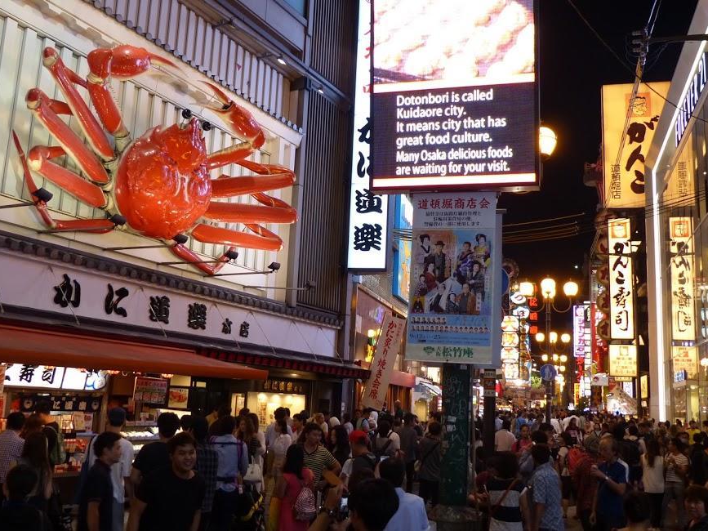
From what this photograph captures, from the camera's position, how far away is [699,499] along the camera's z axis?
586 centimetres

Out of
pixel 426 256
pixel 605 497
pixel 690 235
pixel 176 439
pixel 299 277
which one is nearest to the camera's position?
pixel 176 439

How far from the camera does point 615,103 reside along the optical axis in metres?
41.5

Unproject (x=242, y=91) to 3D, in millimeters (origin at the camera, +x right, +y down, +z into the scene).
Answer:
(-2903, -4535, 19189)

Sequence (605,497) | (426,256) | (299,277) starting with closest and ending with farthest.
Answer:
(605,497) < (426,256) < (299,277)

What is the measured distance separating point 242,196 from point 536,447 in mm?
13056

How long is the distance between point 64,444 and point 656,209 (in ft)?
93.8

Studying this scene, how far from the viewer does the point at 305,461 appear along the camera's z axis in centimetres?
808

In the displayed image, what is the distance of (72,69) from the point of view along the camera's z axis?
1418 centimetres

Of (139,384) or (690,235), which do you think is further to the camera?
(690,235)

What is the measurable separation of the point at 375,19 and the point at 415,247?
3.91 m

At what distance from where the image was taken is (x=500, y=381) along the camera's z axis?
5591cm

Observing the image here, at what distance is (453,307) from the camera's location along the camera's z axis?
10439mm

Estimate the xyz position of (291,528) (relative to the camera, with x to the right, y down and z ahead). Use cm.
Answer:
(-59, 247, 691)

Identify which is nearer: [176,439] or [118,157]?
[176,439]

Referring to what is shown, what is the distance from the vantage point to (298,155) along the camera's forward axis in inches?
844

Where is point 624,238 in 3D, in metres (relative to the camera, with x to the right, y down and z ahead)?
(12.73, -1.29, 34.91)

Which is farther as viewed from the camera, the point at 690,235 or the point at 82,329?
the point at 690,235

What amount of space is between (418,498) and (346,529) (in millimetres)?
547

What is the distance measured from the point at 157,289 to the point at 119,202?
7.72 feet

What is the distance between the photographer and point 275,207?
723 inches

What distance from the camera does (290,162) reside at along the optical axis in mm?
21097

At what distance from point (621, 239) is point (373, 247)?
55.5ft
